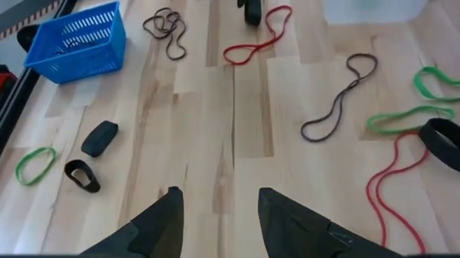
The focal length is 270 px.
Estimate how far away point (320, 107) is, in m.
0.31
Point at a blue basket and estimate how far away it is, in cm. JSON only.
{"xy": [77, 32], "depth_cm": 48.4}
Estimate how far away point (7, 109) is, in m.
0.43
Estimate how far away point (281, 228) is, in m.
0.08
